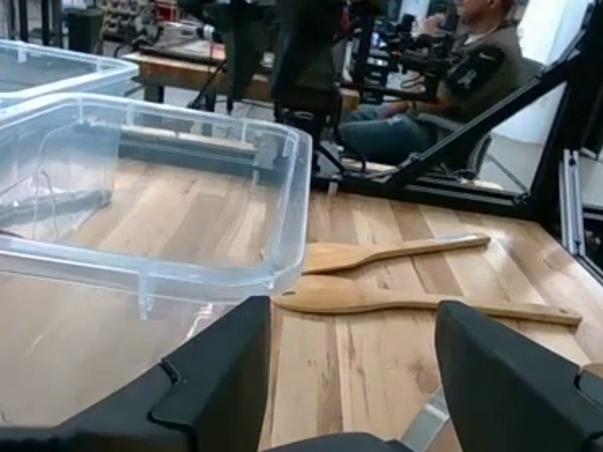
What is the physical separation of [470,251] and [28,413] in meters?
0.590

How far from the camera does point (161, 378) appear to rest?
7.1 cm

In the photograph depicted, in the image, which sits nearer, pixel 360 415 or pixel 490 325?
pixel 490 325

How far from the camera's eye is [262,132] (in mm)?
437

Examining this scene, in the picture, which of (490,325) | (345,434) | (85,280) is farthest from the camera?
(345,434)

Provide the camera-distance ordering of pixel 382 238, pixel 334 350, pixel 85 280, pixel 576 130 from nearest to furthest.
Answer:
pixel 85 280 < pixel 334 350 < pixel 382 238 < pixel 576 130

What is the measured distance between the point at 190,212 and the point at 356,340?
0.885ft

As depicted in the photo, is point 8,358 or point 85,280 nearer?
point 85,280

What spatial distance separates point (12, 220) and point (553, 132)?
30.26 inches

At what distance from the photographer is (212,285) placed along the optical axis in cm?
18.6

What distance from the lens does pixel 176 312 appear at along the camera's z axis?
0.190m

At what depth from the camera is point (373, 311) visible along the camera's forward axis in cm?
50.2

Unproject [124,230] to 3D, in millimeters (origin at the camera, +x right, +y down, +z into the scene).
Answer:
(-184, 4, 550)

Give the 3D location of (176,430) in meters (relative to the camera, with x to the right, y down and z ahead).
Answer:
(-0.014, 0.023, 0.058)

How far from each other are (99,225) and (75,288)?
1.261 feet

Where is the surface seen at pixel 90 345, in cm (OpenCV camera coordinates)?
(-8.2, 4.7, 20.4)

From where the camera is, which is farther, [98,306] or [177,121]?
[177,121]

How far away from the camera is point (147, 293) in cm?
18.5

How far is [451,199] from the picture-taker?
2.860 ft

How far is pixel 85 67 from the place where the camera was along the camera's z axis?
23.02 inches

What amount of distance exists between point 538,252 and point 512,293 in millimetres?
180

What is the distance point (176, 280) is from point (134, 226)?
0.401 m

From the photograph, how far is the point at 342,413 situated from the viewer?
36.1 cm
